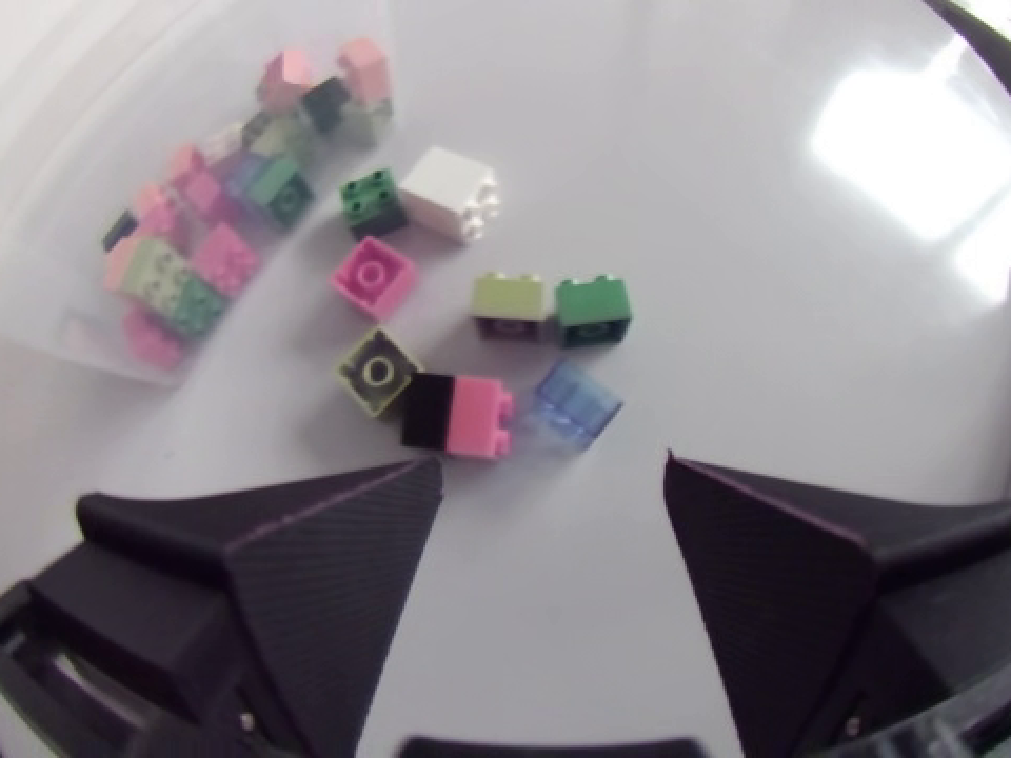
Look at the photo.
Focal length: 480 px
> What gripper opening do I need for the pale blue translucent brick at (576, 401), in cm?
Approx. 3.1 centimeters.
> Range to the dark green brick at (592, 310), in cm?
Approx. 20.4 centimeters.
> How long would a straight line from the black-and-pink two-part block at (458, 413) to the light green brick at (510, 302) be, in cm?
Approx. 5.3 centimeters.
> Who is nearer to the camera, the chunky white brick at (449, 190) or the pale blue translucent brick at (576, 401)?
The pale blue translucent brick.
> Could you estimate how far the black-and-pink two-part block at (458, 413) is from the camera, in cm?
Approx. 18.8 centimeters.
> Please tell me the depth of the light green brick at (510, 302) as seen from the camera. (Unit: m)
Approx. 0.204 meters.
